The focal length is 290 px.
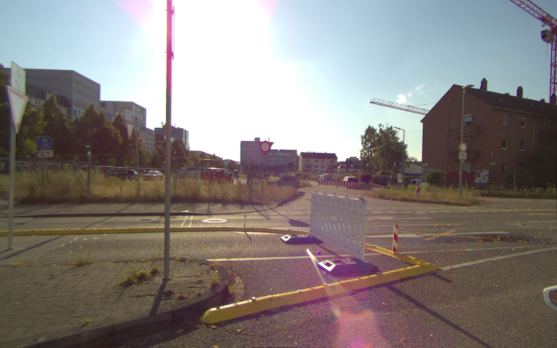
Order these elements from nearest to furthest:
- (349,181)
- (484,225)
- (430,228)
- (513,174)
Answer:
(430,228) < (484,225) < (513,174) < (349,181)

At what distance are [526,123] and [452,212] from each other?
1347 inches

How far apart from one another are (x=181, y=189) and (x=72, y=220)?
5.29 meters

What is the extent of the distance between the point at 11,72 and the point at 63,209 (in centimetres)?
588

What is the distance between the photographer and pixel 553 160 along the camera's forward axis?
1200 inches

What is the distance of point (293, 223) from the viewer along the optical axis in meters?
8.43

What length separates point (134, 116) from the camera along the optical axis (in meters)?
12.3

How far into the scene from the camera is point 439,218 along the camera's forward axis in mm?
10356

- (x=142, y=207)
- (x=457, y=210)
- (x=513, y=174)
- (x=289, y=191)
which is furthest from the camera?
(x=513, y=174)

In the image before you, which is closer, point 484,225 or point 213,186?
point 484,225

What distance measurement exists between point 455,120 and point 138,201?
38523mm

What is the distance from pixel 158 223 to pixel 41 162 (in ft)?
32.5

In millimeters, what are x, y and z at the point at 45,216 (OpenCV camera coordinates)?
(-7026, 1169, 8516)

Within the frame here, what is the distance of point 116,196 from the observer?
1229 cm

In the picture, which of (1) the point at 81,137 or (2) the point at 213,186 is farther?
(1) the point at 81,137

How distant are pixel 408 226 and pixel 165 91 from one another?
7.58m

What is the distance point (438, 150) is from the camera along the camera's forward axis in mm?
38853

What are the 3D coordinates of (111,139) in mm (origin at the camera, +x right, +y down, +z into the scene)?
(-31845, -6514, 53692)

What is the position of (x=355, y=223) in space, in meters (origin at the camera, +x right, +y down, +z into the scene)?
(1.25, 0.77, 4.80)

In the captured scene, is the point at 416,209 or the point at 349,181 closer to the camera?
the point at 416,209

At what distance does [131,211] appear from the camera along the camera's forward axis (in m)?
9.81

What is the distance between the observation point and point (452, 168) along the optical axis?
1456 inches

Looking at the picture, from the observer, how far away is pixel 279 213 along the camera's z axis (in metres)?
10.7
